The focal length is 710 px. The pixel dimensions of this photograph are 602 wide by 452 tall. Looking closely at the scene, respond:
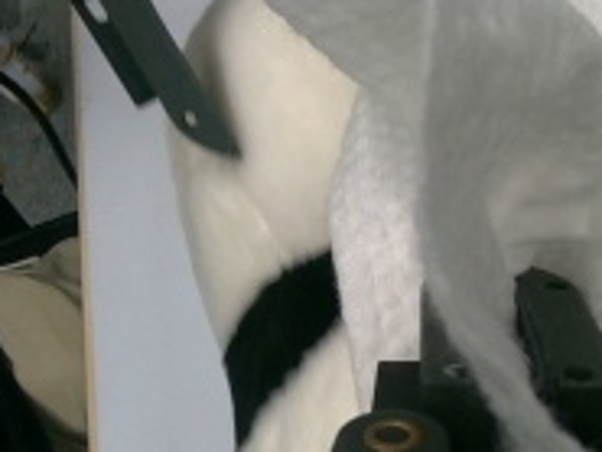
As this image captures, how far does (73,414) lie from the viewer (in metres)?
0.39

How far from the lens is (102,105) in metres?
0.34

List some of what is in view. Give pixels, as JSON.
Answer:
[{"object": "wipe", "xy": [499, 76]}, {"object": "panda", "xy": [271, 173]}]

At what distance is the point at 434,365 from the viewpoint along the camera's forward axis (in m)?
0.08

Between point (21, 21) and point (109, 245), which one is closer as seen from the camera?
point (109, 245)

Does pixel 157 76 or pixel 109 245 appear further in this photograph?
pixel 109 245

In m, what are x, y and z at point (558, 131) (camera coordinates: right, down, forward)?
(0.042, -0.015, 0.110)

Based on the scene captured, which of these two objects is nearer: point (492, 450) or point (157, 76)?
point (492, 450)

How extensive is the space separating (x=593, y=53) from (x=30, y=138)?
130.2 cm

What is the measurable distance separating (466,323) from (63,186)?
122.2 centimetres

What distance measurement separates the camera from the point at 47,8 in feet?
4.76

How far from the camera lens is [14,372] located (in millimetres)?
392

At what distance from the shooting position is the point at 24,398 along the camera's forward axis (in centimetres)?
38.5

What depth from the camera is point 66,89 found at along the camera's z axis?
4.393 feet

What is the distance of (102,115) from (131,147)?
25 mm

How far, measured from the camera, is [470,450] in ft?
0.25

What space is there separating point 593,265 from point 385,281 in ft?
0.15

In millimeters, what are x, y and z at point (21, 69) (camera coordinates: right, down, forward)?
(-447, -252, 1260)
